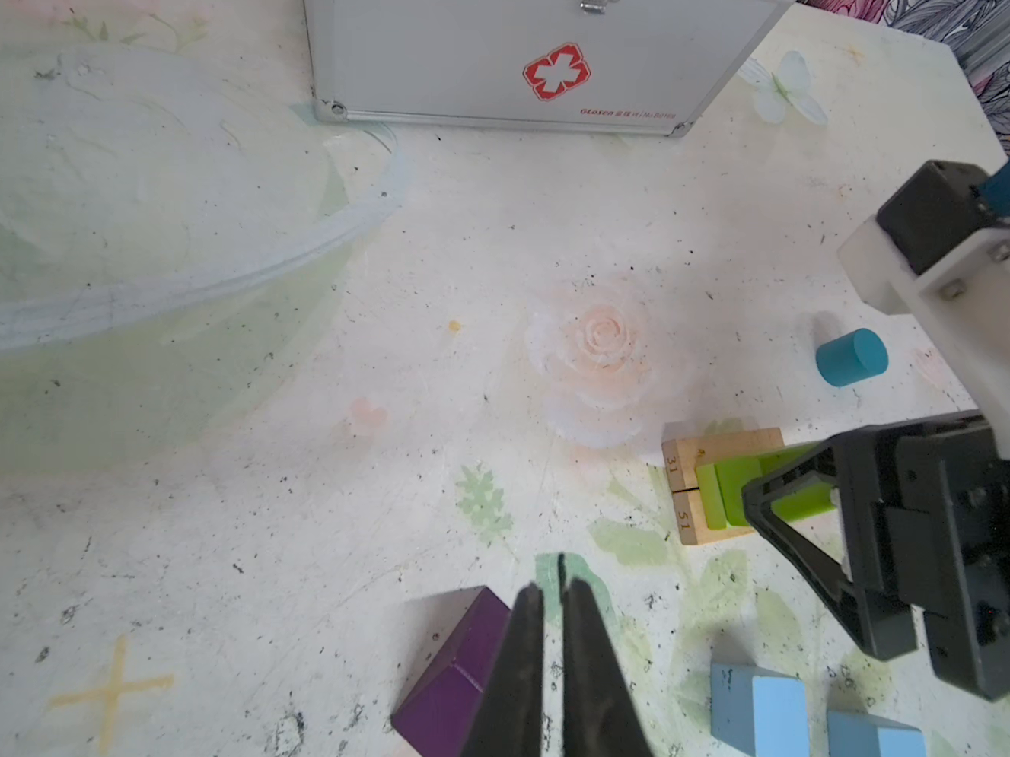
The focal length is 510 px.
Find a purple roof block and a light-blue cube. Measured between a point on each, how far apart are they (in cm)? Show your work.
Purple roof block: pixel (435, 713), depth ≈ 19.4 cm
Light-blue cube: pixel (760, 710), depth ≈ 22.7 cm
Offset in the image plane ≈ 13.8 cm
Depth offset = 22.7 − 19.4 = 3.3 cm
Straight-line distance = √(offset in the image plane² + depth offset²) = √(13.8² + 3.3²) = 14.2 cm
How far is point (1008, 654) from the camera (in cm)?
14.0
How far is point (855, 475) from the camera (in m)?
0.17
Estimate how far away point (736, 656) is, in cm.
26.2
